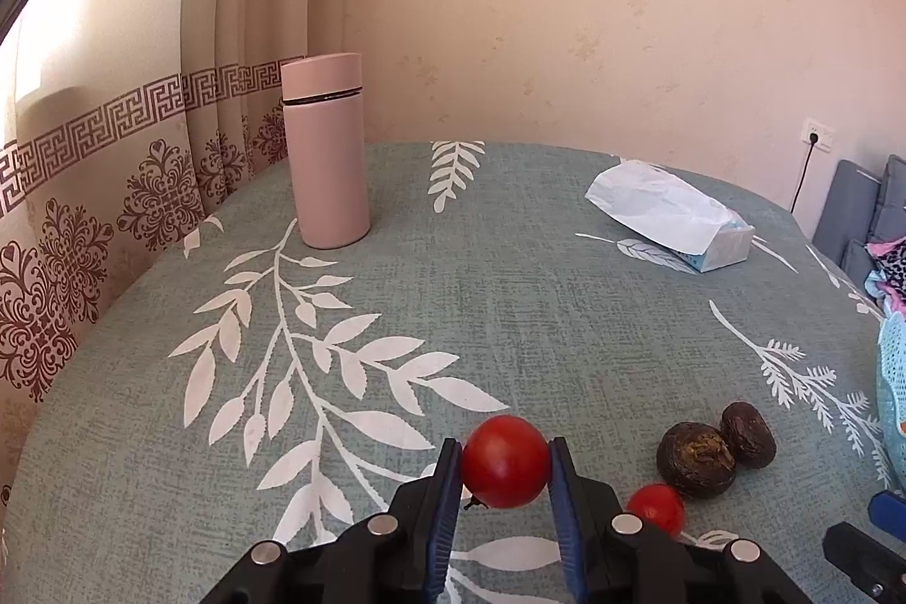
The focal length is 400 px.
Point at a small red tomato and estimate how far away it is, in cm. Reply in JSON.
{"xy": [506, 457], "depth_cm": 10.5}
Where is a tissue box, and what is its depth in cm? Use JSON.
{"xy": [730, 245], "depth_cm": 31.0}
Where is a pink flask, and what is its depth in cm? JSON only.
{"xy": [321, 89], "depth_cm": 21.1}
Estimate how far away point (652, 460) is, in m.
0.18
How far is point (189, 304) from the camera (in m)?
0.22
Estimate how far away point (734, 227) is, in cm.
30.2
